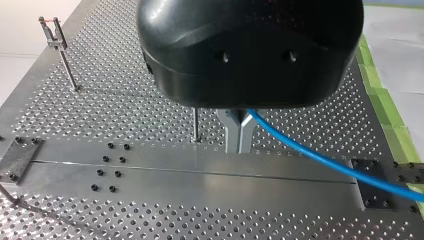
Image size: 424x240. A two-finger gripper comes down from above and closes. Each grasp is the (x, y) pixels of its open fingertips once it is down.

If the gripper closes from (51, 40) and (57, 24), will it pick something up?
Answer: Yes

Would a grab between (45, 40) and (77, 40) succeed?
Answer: No

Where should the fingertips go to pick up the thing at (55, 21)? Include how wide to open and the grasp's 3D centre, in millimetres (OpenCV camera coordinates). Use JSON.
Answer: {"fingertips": [[39, 36], [67, 29]], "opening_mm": 52, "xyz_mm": [-306, -183, 577]}

